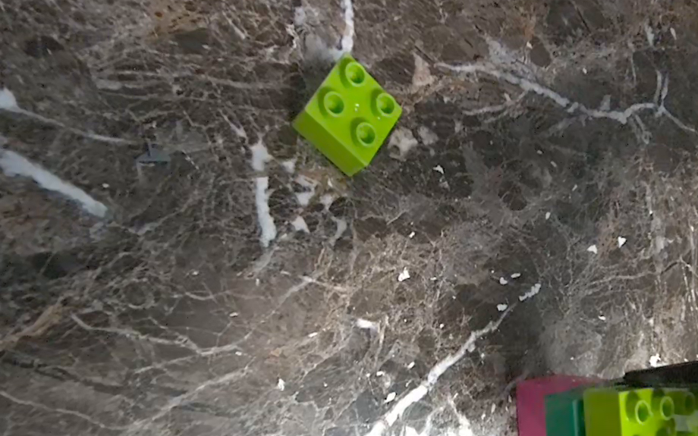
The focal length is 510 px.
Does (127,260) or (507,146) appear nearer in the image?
(127,260)

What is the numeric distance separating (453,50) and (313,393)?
173 millimetres

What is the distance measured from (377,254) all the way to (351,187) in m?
0.030

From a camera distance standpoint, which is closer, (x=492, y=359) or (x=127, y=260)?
(x=127, y=260)

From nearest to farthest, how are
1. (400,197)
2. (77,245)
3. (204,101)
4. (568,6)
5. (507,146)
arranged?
(77,245)
(204,101)
(400,197)
(507,146)
(568,6)

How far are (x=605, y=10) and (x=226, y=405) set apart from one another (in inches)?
12.34

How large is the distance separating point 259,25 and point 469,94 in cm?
10.4

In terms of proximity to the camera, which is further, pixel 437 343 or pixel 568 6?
pixel 568 6

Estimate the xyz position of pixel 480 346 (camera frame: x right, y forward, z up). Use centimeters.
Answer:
(6.7, 24.7, -6.1)

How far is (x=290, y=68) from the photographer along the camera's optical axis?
0.235 m

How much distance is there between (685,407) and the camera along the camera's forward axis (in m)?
0.179

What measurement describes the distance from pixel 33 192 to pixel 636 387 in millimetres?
227

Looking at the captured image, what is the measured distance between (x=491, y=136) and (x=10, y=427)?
0.227 meters

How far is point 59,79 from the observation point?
202 mm

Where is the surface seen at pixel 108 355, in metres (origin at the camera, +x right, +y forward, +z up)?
(-0.079, 0.191, -0.045)

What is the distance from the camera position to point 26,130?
196mm

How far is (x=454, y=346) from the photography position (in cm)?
24.1

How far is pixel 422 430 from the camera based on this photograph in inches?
8.95

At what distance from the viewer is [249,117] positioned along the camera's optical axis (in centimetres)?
22.4

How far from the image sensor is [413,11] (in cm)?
26.5

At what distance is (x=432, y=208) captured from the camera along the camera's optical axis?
25.0 cm

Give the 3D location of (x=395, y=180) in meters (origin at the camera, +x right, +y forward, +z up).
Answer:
(0.024, 0.245, 0.016)

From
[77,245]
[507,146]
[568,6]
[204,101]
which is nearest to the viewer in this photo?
[77,245]
